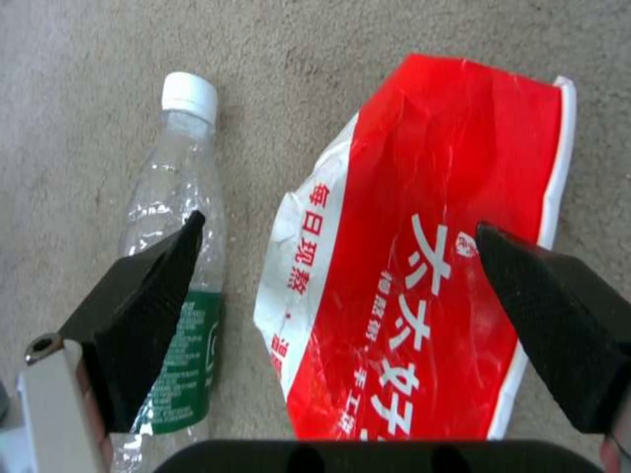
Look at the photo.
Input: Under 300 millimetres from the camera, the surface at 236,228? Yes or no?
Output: Yes.
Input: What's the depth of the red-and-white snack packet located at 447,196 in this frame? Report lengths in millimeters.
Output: Approximately 116 millimetres.
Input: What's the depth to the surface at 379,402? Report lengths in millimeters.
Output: Approximately 118 millimetres.
